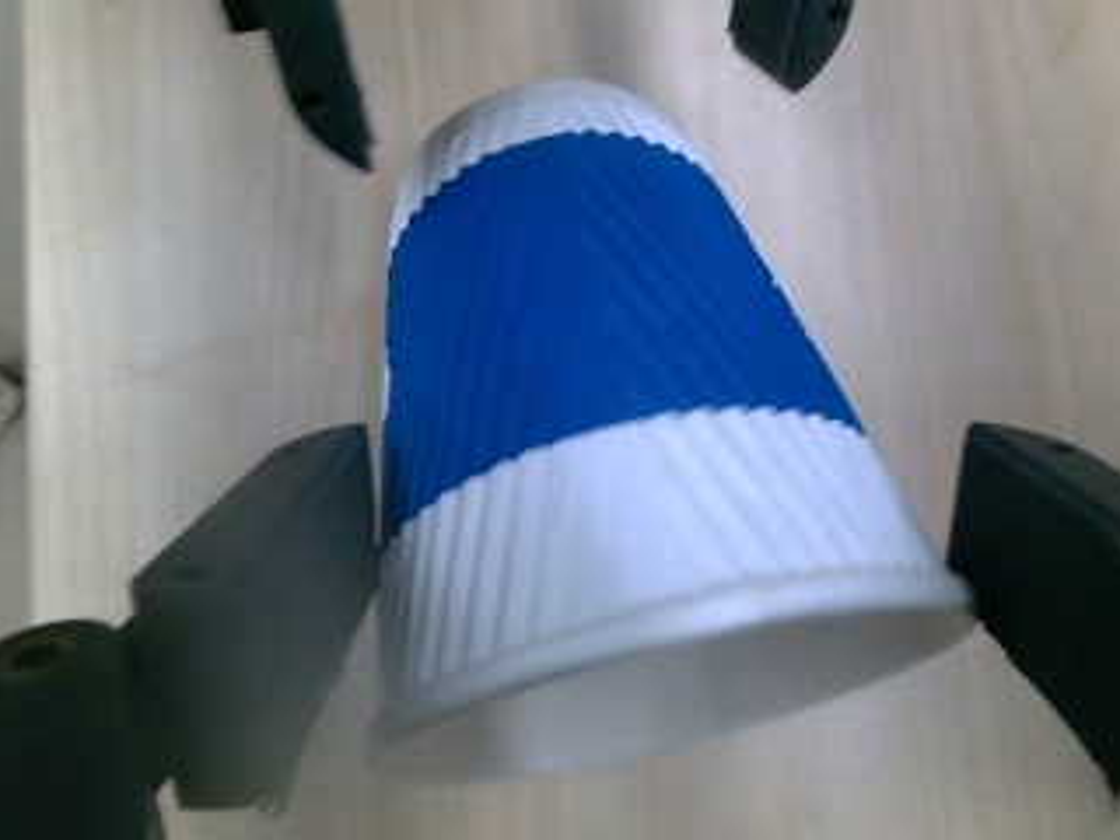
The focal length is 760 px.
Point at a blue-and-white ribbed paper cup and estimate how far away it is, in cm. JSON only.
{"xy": [624, 435], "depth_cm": 8.0}
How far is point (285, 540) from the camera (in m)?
0.069
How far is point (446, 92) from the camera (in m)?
0.168
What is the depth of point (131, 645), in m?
0.062
